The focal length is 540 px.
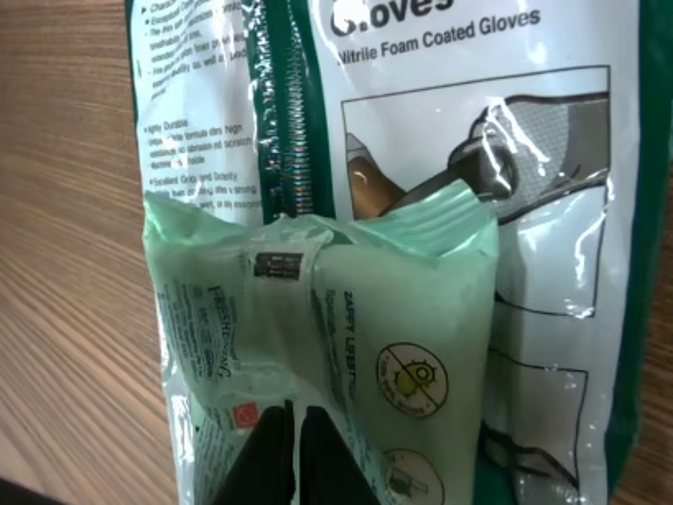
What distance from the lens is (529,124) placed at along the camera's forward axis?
3.51 inches

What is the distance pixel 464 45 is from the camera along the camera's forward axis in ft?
0.307

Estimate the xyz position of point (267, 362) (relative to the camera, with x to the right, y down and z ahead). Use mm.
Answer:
(-14, 23, 110)

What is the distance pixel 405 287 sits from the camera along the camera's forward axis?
3.54 inches

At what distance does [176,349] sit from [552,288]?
80mm

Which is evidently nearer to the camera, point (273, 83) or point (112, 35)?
point (273, 83)

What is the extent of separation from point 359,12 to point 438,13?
0.018 meters

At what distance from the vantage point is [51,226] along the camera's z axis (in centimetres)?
22.5

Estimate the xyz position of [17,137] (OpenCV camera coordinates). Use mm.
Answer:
(-146, -53, 231)

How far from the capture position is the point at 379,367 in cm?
9.4

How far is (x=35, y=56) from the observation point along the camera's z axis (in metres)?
0.209

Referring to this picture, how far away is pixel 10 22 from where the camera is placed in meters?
0.217

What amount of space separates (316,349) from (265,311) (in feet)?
0.041

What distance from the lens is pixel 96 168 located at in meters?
0.194

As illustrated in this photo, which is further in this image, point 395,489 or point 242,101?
point 242,101

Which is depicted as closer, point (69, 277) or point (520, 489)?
point (520, 489)

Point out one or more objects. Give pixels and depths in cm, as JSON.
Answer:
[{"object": "glove pack", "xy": [482, 188], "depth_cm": 9.6}]

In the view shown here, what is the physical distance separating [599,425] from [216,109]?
10.8cm
